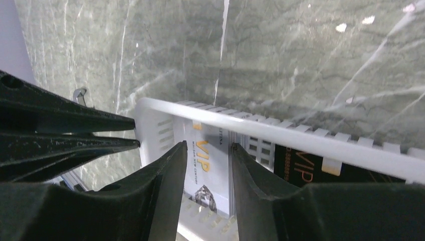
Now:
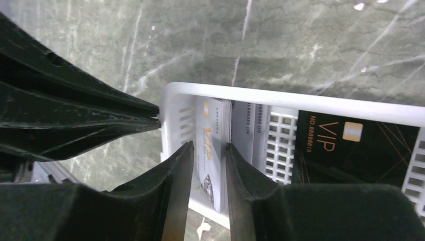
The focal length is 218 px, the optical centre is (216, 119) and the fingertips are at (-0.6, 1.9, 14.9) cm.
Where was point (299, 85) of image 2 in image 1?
[280, 112]
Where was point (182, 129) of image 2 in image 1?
[162, 142]
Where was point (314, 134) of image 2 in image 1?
[291, 162]
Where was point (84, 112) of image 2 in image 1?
[45, 143]
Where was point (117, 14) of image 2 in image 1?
[104, 31]
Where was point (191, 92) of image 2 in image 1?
[163, 110]
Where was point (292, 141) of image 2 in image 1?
[271, 163]
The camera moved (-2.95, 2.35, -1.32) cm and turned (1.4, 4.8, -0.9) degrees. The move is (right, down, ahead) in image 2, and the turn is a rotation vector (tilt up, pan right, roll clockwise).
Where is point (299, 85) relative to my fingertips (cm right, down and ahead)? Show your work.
Same point in image 1: (280, 112)
Lens distortion: small
With the camera's turn undone = (280, 112) rotated by (-1.4, -4.8, 0.9) degrees = (261, 118)
Parallax in x = 261 - 299 = -38 px
Pixels from centre = 261 - 216 = 45 px
Depth = (focal length · move right - pixels from centre · move ahead) / parallax = (218 · (-2.95) - 45 · (-1.32)) / (-38) = (-643.1 - (-59.4)) / (-38) = -583.7 / (-38) = 15.4 cm
Right of the camera = (x - centre x) · depth / focal length = (299 - 216) · 15.4 / 218 = 5.9 cm
Down from the camera = (y - centre y) · depth / focal length = (85 - 119) · 15.4 / 218 = -2.4 cm
From the fingertips = (right, down, depth) - fingertips = (5.9, -2.4, 15.4) - (-0.6, 1.9, 14.9) = (6.5, -4.3, 0.5) cm
Between the fingers? no
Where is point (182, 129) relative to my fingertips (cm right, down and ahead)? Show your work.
Same point in image 1: (162, 142)
Lens distortion: small
With the camera's turn undone = (162, 142) rotated by (-1.4, -4.8, 0.9) degrees = (142, 147)
Parallax in x = 142 - 182 = -40 px
Pixels from centre = 142 - 216 = -74 px
Depth = (focal length · move right - pixels from centre · move ahead) / parallax = (218 · (-2.95) - (-74) · (-1.32)) / (-40) = (-643.1 - 97.68) / (-40) = -740.78 / (-40) = 18.5 cm
Right of the camera = (x - centre x) · depth / focal length = (182 - 216) · 18.5 / 218 = -2.9 cm
Down from the camera = (y - centre y) · depth / focal length = (129 - 119) · 18.5 / 218 = 0.8 cm
From the fingertips = (right, down, depth) - fingertips = (-2.9, 0.8, 18.5) - (-0.6, 1.9, 14.9) = (-2.3, -1.1, 3.6) cm
Between the fingers? no
